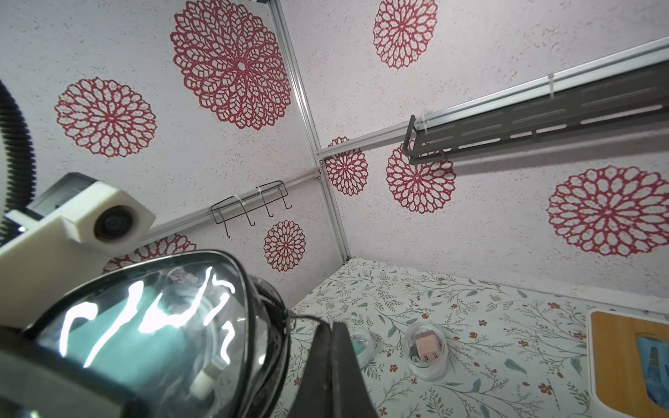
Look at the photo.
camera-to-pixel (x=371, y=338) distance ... 51.9cm
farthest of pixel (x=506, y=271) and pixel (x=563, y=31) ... pixel (x=506, y=271)
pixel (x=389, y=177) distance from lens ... 75.2cm
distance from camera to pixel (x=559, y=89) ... 41.4cm
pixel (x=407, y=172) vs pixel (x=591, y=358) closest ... pixel (x=591, y=358)
